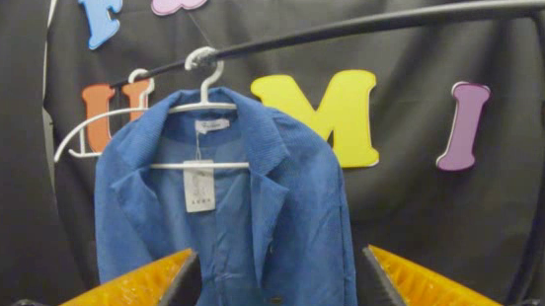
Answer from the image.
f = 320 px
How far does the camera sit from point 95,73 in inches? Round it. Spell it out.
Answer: thirty-nine inches
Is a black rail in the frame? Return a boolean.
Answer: true
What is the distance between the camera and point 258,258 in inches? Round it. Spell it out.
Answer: eighteen inches
